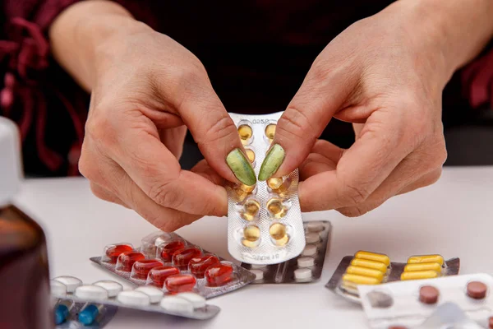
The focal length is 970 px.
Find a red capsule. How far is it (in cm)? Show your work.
Location: (161, 275)
Edge pixels: (147, 280), (177, 268)
Apparent size = √((177 − 147)² + (280 − 268)²) = 32 px
Actual size ≈ 1.5 cm
Distance from the camera = focal length × actual size ÷ apparent size = 970 × 1.5 ÷ 32 = 45.5 cm
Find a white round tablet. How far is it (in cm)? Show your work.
Location: (91, 292)
Edge pixels: (76, 291), (107, 294)
Apparent size = √((107 − 76)² + (294 − 291)²) = 31 px
Actual size ≈ 1.4 cm
Distance from the camera = focal length × actual size ÷ apparent size = 970 × 1.4 ÷ 31 = 43.8 cm
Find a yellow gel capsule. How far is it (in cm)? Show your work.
Location: (419, 275)
Edge pixels: (401, 276), (438, 274)
Apparent size = √((438 − 401)² + (276 − 274)²) = 37 px
Actual size ≈ 1.7 cm
Distance from the camera = focal length × actual size ÷ apparent size = 970 × 1.7 ÷ 37 = 44.6 cm
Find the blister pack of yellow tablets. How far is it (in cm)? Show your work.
Location: (263, 202)
Edge pixels: (256, 115), (269, 263)
Apparent size = √((269 − 256)² + (263 − 115)²) = 149 px
Actual size ≈ 7.5 cm
Distance from the camera = focal length × actual size ÷ apparent size = 970 × 7.5 ÷ 149 = 48.8 cm
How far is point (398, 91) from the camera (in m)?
0.48
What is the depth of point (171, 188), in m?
0.47
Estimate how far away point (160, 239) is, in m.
0.51
